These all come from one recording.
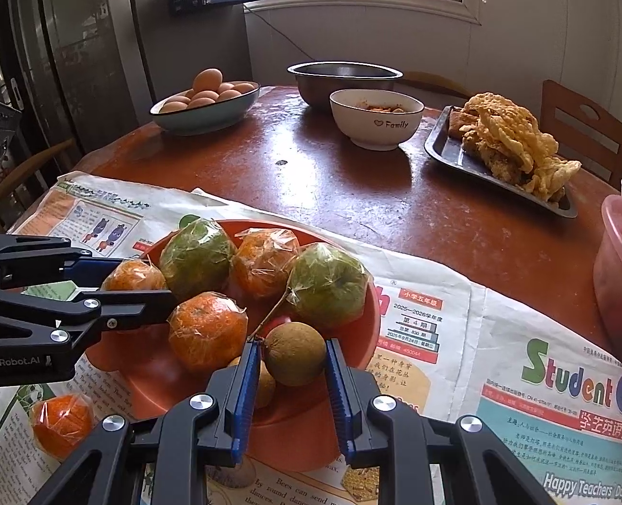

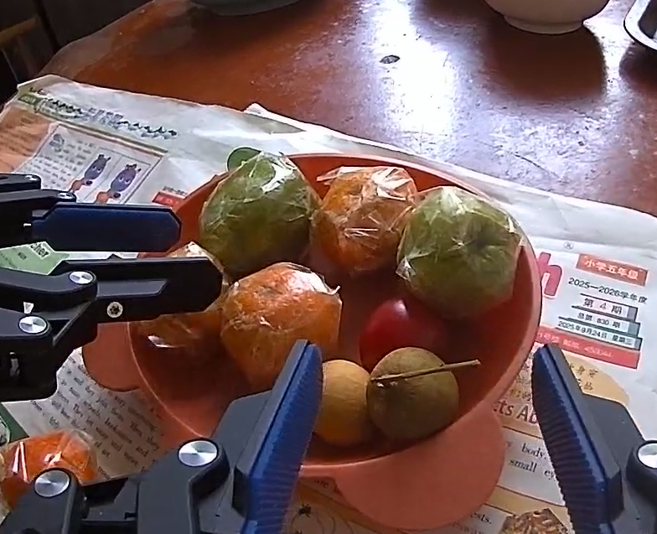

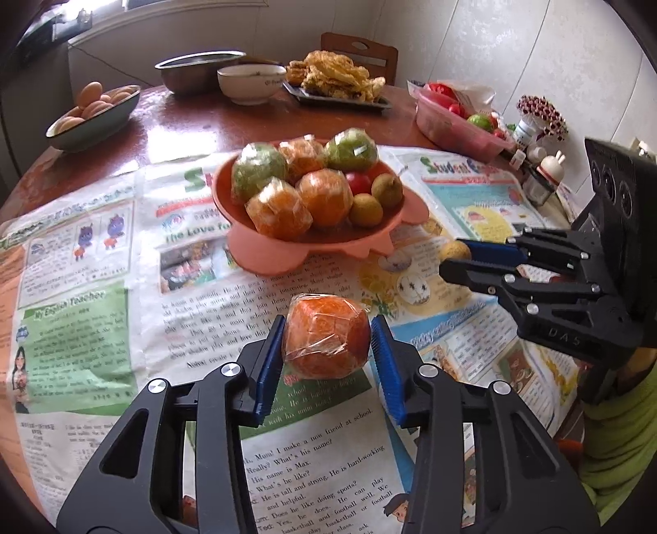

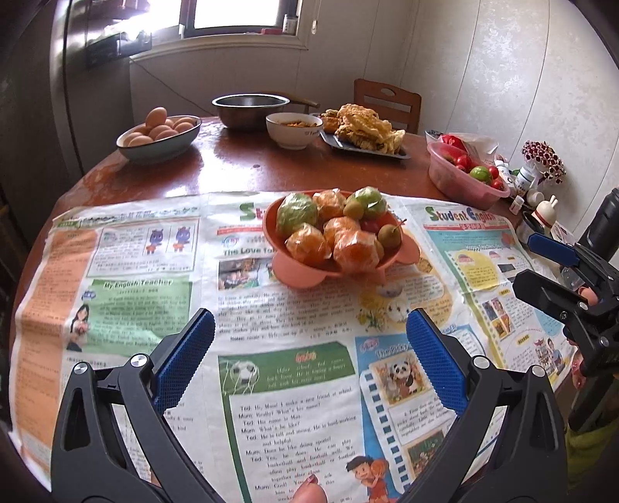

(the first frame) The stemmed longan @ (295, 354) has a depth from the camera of 10.4 cm.
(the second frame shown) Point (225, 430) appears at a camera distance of 9.2 cm.
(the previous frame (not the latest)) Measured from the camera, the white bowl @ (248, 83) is 28.7 cm away.
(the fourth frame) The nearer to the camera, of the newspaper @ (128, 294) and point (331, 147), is the newspaper @ (128, 294).
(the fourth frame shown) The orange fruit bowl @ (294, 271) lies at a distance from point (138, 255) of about 17.5 cm.
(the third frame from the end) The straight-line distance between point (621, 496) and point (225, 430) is 6.9 cm.
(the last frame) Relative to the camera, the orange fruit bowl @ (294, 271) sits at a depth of 20.0 cm.
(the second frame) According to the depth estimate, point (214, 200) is 20.1 cm from the camera.
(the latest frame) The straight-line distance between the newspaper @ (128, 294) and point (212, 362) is 11.1 cm.
